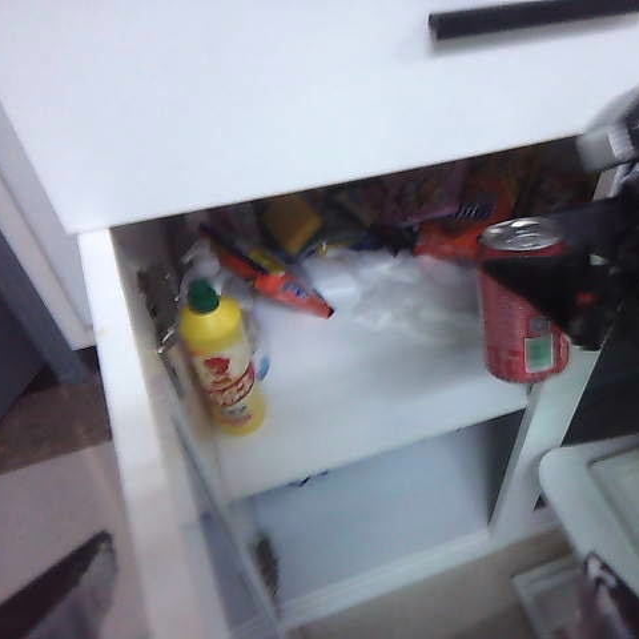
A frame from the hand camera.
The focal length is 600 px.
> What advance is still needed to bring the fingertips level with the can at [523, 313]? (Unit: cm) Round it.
29
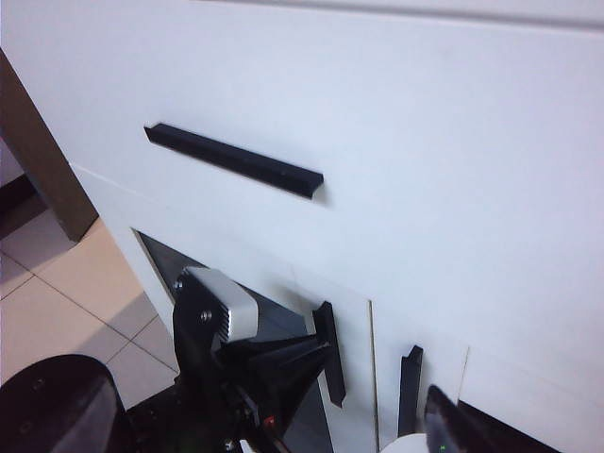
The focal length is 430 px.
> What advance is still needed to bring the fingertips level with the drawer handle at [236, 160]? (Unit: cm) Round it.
19
